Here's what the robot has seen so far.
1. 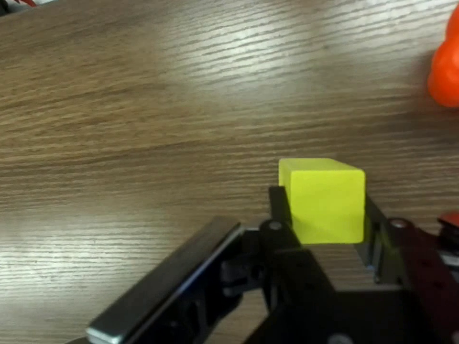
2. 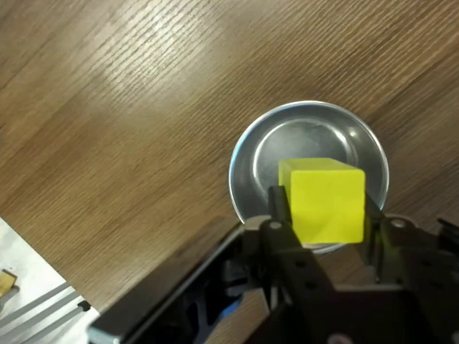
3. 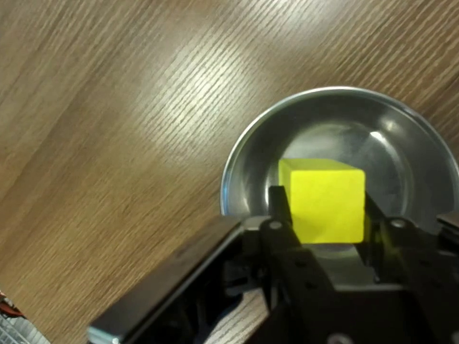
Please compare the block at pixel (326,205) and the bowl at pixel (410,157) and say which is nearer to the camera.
The block.
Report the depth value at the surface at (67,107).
27 centimeters.
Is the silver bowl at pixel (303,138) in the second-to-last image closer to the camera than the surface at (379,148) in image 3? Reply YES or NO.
NO.
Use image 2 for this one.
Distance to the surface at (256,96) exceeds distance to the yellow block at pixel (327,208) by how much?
15 centimeters.
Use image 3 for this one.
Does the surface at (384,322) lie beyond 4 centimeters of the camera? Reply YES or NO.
YES.
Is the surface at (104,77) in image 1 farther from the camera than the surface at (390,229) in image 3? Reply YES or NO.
YES.
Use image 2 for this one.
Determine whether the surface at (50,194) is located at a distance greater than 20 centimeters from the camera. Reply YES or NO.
YES.
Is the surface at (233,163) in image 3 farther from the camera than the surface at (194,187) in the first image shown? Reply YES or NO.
NO.
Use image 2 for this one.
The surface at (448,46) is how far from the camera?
27 centimeters.
